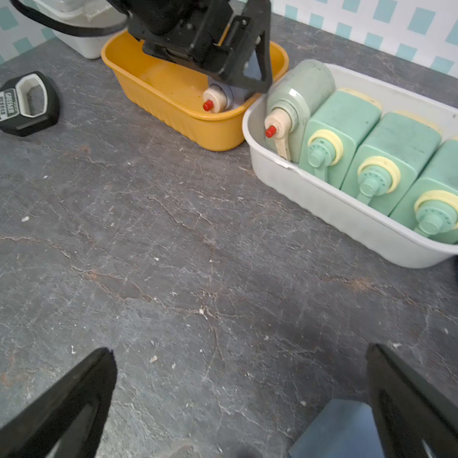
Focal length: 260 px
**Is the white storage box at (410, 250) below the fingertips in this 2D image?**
no

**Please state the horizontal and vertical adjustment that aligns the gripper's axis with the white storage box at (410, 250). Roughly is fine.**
15 cm right; 3 cm down

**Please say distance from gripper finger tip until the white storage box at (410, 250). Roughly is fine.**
20 cm

